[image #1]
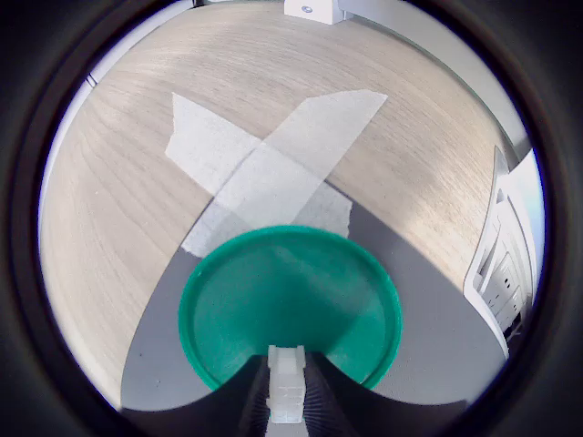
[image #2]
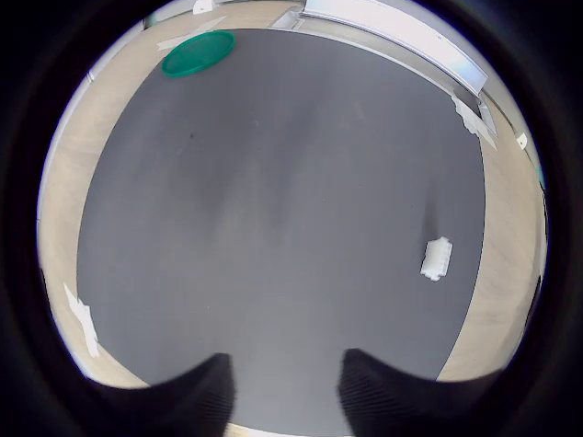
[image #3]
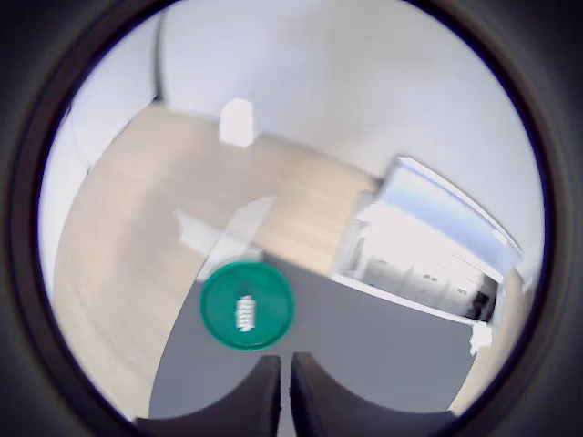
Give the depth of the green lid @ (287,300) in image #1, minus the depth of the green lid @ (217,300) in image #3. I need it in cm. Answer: -13.4
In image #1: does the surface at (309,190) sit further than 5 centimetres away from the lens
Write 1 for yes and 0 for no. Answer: 1
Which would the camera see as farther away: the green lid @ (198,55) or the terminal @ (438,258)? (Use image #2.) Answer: green lid
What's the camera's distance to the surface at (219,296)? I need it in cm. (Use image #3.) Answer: 22.7
